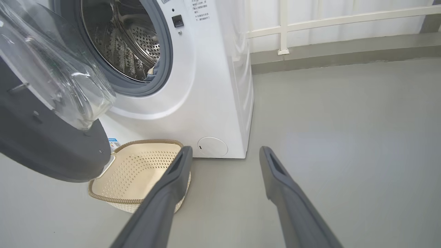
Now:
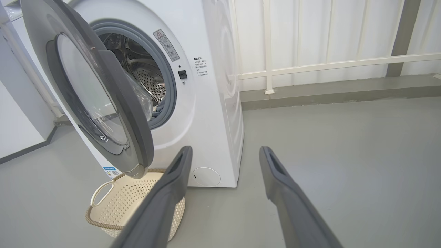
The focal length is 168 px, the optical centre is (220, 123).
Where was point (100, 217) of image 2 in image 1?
[104, 190]
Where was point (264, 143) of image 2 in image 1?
[275, 111]
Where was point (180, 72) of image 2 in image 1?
[174, 18]
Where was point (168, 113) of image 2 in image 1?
[164, 76]
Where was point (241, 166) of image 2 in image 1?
[251, 136]
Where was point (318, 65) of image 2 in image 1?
[343, 18]
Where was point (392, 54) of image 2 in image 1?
[433, 3]
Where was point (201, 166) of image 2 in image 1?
[206, 136]
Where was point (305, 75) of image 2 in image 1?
[325, 31]
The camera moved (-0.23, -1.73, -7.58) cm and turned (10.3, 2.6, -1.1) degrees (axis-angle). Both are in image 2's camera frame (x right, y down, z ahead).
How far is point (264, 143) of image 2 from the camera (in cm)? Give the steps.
In image 1: (275, 111)
Lens distortion: small
Corrected for the turn = (275, 111) rotated by (-10.3, -2.6, 1.1) degrees = (267, 142)
Parallax in x = 267 - 264 = 3 px, too small to triangulate
Depth ≈ 83.8 cm
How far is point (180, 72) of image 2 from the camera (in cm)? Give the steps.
In image 1: (174, 18)
Lens distortion: small
Corrected for the turn = (174, 18) rotated by (-10.3, -2.6, 1.1) degrees = (172, 54)
Parallax in y = 54 - 72 = -18 px
Pixels from centre = 54 - 123 = -69 px
Depth = (focal length * move down - pixels from centre * move ahead) / parallax = (168 * (-1.73) - (-69) * (-7.58)) / (-18) = (-290.64 - 523.02) / (-18) = -813.66 / (-18) = 45.2 cm
